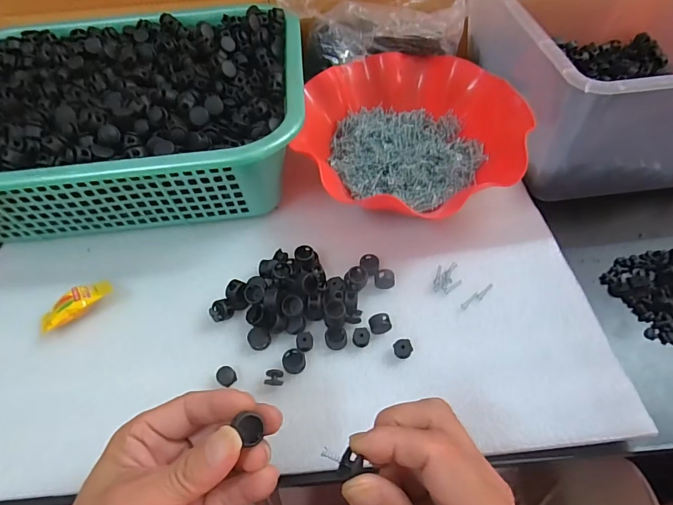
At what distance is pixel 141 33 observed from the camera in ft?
1.57

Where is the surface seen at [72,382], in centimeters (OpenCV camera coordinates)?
(-20.5, 10.1, 32.0)

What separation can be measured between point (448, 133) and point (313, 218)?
0.18 meters

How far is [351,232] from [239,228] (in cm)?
10.8

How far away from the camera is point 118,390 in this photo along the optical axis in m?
0.32

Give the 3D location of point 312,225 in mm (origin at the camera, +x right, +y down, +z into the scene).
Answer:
(-23, -25, 395)

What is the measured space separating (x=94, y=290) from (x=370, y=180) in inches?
10.33

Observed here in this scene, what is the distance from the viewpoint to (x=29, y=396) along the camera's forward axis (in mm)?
313

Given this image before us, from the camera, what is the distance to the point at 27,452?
0.954ft

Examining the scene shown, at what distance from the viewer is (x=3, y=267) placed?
1.233 feet

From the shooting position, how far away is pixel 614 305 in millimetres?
340

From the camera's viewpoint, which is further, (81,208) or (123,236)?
(123,236)

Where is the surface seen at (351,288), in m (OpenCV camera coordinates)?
(0.013, 0.029, 0.338)

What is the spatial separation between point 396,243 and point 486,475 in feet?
0.70

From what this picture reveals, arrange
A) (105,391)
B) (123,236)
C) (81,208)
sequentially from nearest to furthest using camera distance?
(105,391) < (81,208) < (123,236)

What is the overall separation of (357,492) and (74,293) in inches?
11.19

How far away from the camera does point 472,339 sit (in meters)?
0.32

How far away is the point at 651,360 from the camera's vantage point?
1.025ft

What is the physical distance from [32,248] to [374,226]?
32.1 centimetres

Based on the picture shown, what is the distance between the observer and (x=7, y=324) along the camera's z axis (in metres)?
0.34

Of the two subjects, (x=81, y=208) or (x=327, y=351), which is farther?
(x=81, y=208)

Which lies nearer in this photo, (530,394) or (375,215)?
(530,394)

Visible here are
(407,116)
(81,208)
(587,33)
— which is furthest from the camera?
(587,33)
